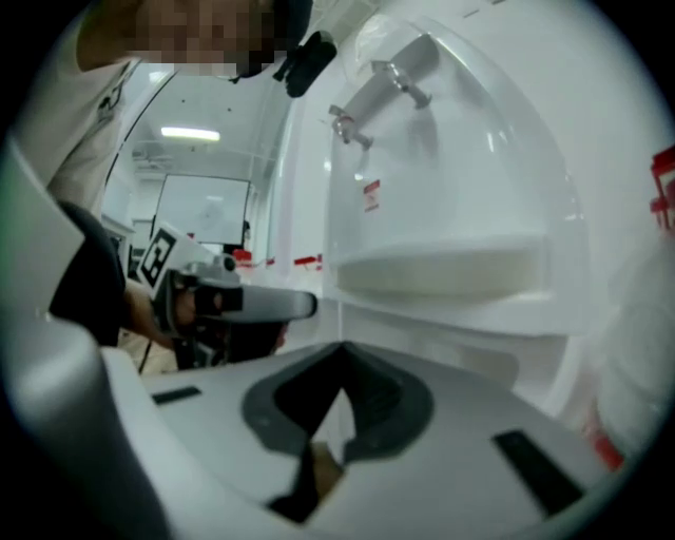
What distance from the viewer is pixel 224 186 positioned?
1639mm

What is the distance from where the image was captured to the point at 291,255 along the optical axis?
663 mm

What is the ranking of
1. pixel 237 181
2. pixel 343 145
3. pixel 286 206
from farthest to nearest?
pixel 237 181 > pixel 286 206 > pixel 343 145

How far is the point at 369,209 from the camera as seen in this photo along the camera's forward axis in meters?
0.21

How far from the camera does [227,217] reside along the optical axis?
1661 millimetres

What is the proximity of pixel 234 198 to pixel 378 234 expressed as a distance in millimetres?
2209

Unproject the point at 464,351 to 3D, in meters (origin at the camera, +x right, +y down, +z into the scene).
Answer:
(0.238, 0.163, 0.238)

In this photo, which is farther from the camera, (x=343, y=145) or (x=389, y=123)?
(x=343, y=145)

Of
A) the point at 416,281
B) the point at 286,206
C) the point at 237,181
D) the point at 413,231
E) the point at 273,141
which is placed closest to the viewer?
the point at 416,281

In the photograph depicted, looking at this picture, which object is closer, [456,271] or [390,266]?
[456,271]

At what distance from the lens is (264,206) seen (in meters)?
3.75

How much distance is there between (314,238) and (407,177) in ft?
1.92

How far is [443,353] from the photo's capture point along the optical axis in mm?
272

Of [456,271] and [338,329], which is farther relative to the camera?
[338,329]

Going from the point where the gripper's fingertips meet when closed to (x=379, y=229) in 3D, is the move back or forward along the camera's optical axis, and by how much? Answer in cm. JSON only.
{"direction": "forward", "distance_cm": 9.3}

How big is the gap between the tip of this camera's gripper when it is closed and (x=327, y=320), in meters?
0.18

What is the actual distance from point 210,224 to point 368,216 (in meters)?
2.13

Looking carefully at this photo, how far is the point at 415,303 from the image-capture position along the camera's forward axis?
11.7cm

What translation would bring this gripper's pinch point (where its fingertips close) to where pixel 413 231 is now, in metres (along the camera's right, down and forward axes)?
(0.085, -0.091, 0.051)

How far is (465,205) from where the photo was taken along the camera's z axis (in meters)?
0.11

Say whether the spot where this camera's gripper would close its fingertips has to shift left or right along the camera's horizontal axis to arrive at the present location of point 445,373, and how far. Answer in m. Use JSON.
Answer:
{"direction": "right", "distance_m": 0.056}

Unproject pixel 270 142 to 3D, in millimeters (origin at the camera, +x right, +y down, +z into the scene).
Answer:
(-1499, -2665, 2734)

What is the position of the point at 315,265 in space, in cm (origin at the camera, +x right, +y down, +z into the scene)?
(-7.4, -0.6, 47.2)

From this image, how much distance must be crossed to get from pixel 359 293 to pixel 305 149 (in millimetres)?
882

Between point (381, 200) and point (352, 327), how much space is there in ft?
0.70

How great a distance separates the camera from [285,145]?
2.229 feet

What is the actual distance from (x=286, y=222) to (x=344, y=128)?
531 mm
